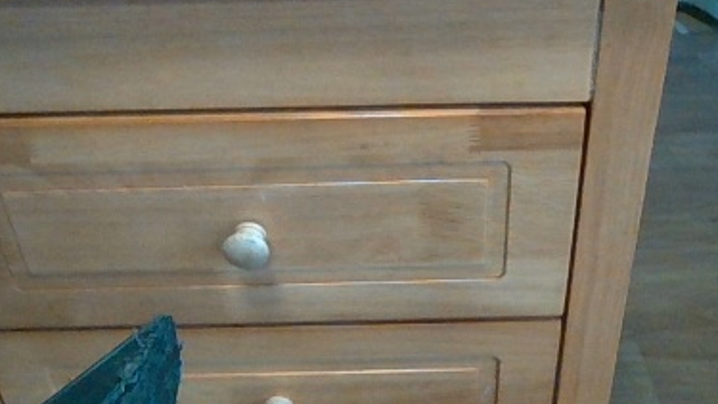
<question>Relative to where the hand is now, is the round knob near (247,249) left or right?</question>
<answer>The answer is left.</answer>
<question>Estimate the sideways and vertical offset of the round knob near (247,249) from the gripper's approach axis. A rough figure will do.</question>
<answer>Move the gripper 10 cm left and 18 cm down.</answer>
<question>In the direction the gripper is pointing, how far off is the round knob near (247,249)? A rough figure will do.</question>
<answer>26 cm more.</answer>
